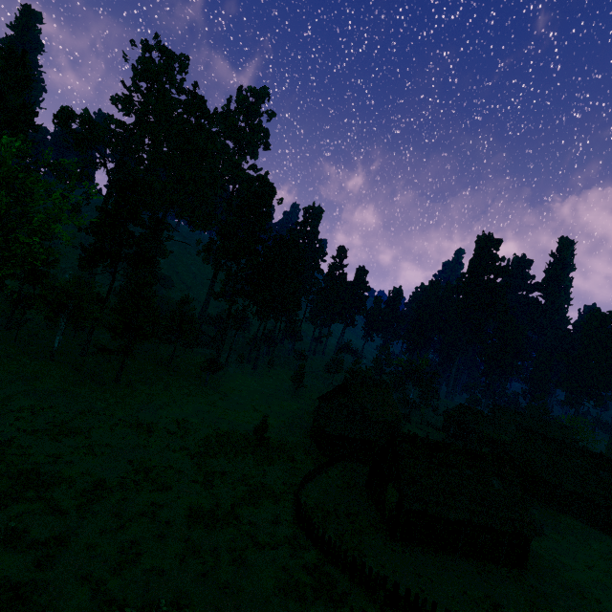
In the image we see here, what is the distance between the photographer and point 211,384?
162 feet

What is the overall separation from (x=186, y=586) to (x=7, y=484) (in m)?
13.2

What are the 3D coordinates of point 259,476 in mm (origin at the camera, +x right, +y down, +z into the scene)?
(-4248, 15636, 28031)

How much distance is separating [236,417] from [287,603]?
27.0 meters

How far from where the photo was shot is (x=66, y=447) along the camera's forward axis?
2483 centimetres

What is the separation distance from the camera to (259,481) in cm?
2708

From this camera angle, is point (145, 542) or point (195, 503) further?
point (195, 503)

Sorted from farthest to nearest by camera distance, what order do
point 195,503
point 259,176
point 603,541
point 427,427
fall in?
1. point 427,427
2. point 259,176
3. point 603,541
4. point 195,503

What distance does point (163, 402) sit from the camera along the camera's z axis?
128 feet

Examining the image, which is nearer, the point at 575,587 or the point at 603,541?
the point at 575,587

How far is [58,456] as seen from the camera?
23.1 meters

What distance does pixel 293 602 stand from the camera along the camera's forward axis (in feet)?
48.5

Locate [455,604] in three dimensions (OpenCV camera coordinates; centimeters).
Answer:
(1020, 2037, 2086)

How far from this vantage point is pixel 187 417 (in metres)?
36.3

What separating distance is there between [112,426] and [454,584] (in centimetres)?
3199

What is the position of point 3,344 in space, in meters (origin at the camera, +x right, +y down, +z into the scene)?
(-35.27, 4.51, 35.66)

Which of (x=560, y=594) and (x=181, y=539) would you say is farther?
(x=560, y=594)

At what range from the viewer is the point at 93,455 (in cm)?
2462

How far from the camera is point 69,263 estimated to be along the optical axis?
245 ft

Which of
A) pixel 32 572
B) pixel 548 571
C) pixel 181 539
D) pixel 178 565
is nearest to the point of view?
pixel 32 572

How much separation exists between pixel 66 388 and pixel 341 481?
3143 cm

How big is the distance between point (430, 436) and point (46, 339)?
63.8 meters

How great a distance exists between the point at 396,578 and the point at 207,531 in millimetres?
13862
